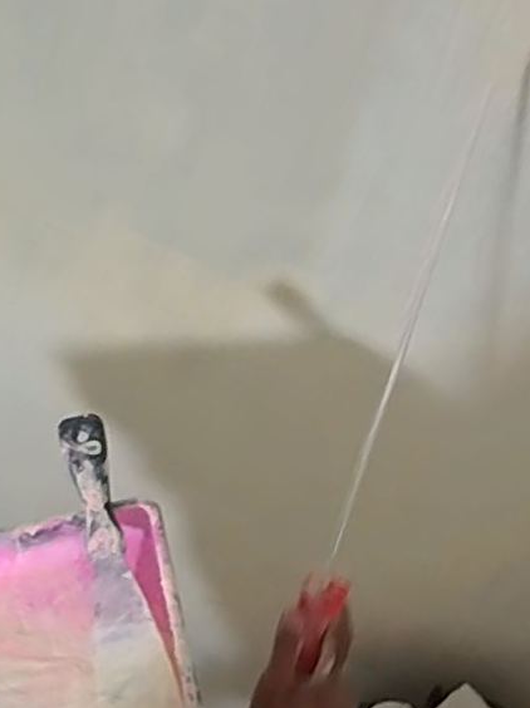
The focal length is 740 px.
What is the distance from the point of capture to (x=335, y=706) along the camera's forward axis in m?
0.497

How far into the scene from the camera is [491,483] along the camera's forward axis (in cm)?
109.1

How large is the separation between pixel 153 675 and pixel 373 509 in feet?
2.618

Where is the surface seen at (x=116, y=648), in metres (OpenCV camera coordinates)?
(-0.093, 0.183, 0.443)

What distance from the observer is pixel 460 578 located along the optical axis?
1173mm

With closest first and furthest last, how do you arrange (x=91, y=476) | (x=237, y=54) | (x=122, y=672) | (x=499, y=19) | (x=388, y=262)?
(x=122, y=672) < (x=91, y=476) < (x=499, y=19) < (x=237, y=54) < (x=388, y=262)

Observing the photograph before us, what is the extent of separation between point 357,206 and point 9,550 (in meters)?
0.409

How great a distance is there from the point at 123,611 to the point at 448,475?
75.9 cm

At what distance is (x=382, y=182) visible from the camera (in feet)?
2.164

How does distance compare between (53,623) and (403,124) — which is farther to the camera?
(403,124)

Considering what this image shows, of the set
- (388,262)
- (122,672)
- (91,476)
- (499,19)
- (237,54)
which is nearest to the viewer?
(122,672)

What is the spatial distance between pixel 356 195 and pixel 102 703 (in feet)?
1.504

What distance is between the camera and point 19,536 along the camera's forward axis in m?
0.482

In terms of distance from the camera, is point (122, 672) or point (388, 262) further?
point (388, 262)

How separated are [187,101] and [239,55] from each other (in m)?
0.056

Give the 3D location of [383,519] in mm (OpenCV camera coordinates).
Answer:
(193, 269, 1191)

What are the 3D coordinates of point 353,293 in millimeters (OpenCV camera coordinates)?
(86, -57, 741)

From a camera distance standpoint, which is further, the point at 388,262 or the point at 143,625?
the point at 388,262

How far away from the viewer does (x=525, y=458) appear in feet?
3.490

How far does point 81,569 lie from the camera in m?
0.488

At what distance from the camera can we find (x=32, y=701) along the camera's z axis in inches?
17.46

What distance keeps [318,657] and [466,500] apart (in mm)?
657

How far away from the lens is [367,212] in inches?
26.78
